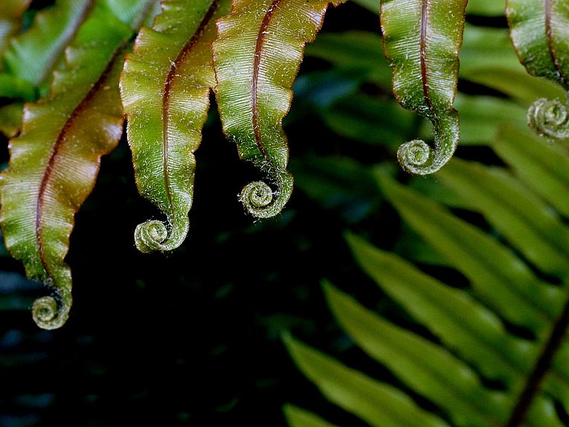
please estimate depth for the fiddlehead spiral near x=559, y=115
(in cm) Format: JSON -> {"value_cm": 15.5}
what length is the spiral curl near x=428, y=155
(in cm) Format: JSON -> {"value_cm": 1.3}
